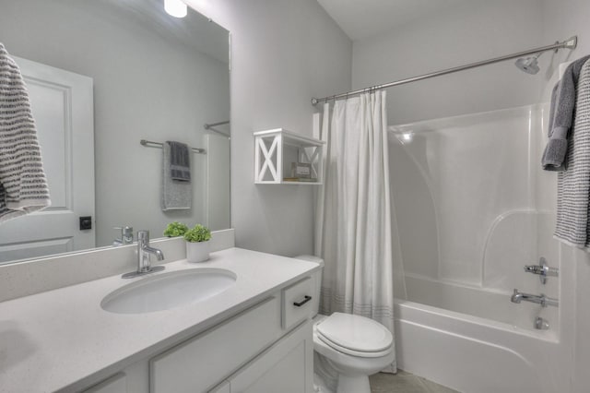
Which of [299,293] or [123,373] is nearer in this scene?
[123,373]

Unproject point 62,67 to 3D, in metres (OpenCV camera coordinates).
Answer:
(-0.75, -0.42, 0.85)

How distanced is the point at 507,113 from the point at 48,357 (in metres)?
2.72

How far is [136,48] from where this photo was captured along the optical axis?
1043 mm

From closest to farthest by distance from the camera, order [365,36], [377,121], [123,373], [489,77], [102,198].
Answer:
[123,373], [102,198], [377,121], [489,77], [365,36]

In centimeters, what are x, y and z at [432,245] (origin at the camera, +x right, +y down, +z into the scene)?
(119, 43, 227)

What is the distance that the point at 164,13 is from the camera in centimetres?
113

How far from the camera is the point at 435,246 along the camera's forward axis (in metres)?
2.26

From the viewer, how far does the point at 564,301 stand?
1.28 m

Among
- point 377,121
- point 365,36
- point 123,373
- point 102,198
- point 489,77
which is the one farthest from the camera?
point 365,36

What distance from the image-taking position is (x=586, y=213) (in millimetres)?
1003

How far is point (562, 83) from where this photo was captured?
3.69 ft

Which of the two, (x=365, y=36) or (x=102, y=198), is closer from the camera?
(x=102, y=198)

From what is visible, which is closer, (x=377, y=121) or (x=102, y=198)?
(x=102, y=198)

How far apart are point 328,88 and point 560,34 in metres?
1.49

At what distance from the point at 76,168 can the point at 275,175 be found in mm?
889

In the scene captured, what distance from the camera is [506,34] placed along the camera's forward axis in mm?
2062

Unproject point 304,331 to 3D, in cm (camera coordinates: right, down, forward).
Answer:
(4, 53, 104)

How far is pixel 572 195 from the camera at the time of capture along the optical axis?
1062mm

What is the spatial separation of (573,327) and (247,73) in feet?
6.86

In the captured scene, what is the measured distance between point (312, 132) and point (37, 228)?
1719 millimetres

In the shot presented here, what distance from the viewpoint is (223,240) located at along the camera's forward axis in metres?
1.35

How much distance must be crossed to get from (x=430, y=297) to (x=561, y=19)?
6.76 feet
